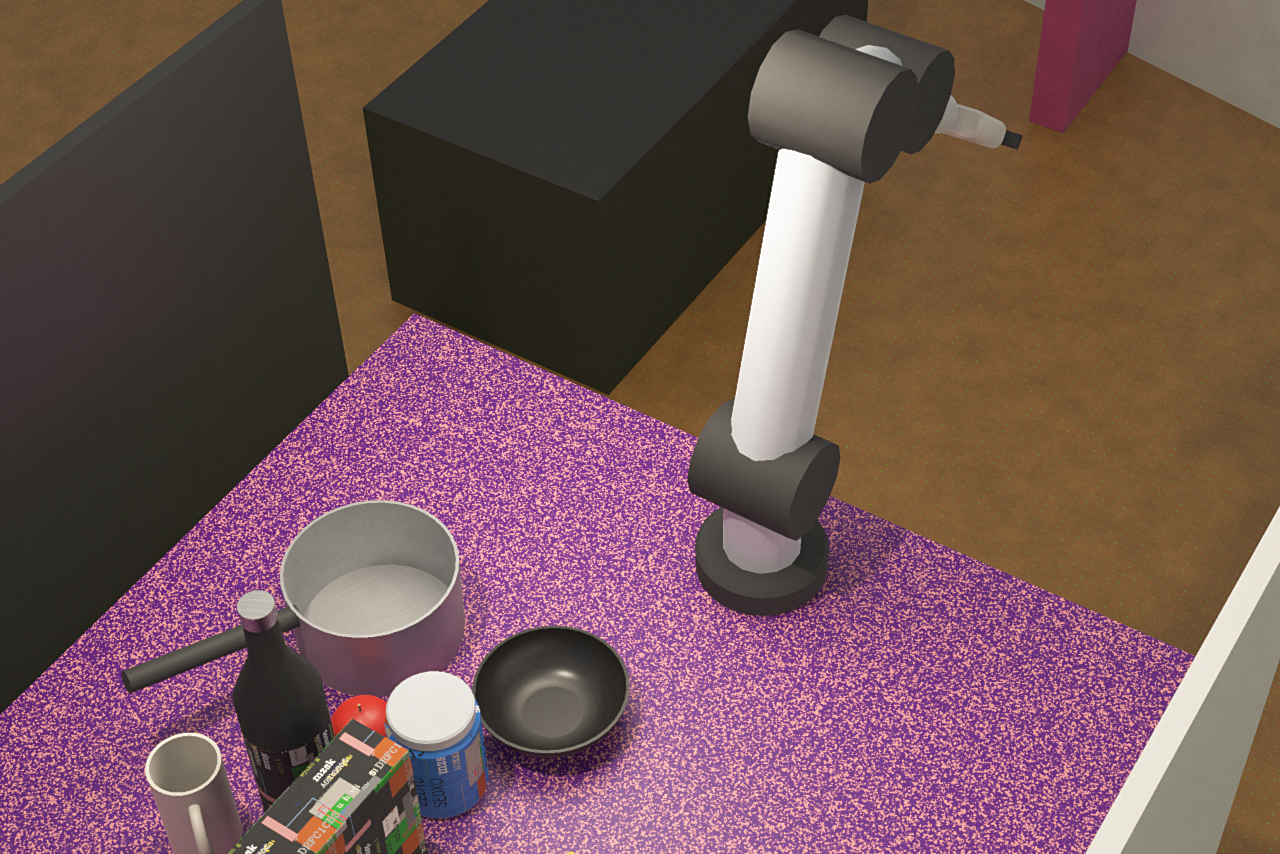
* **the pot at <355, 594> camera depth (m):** 2.03
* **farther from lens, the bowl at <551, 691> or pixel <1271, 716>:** pixel <1271, 716>
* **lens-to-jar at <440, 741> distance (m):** 1.77
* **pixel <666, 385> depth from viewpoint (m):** 3.40
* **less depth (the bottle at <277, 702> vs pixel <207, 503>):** bottle at <277, 702>
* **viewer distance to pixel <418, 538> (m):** 2.02
